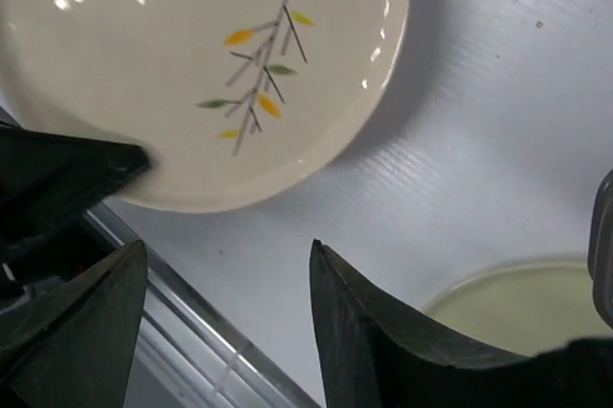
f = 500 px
Distance of the plate at [217, 32] from the lens? Measure in metres.
Roughly 0.247 m.
Give the horizontal offset in the image from the fingertips to the plate at [217, 32]. Measure in metres.
Roughly 0.009 m to the left.
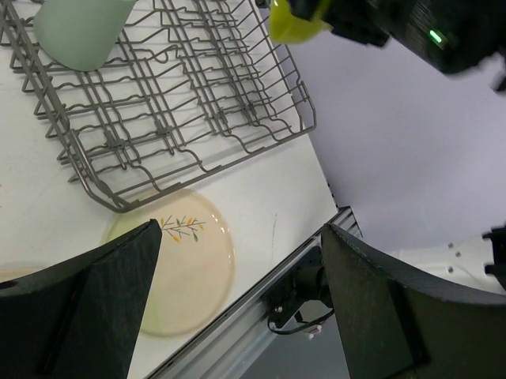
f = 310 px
Distance of the dish rack at [194, 94] from the lens? Measure in metres.
Roughly 0.537 m.
Give the horizontal offset in the image from the fingertips to the pale mint-green cup at [77, 31]. Measure in metres.
Roughly 0.196 m to the left.
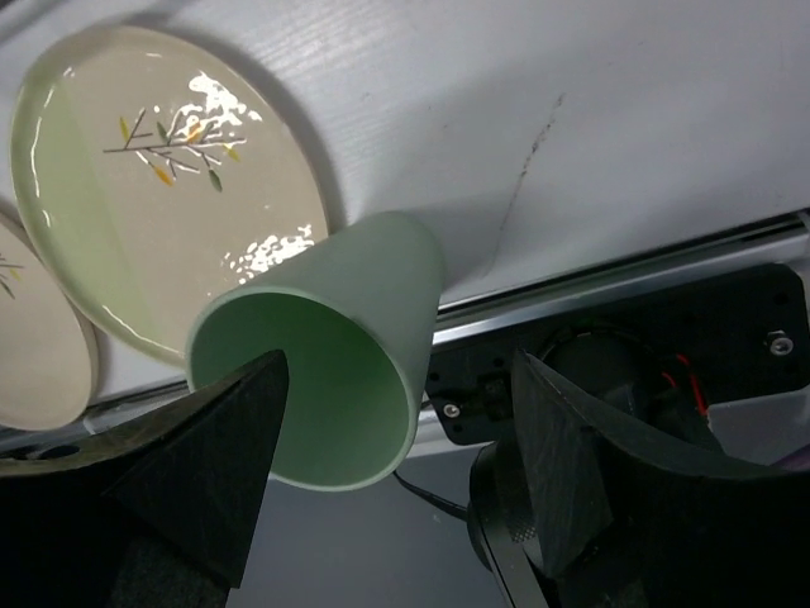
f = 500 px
Distance of the mint cup at [347, 307] from the lens? Measure in metres.
Roughly 0.148 m.
Give the horizontal offset in the image from the fingertips to the mint cup at [347, 307]. Measure in metres.
Roughly 0.015 m to the left.
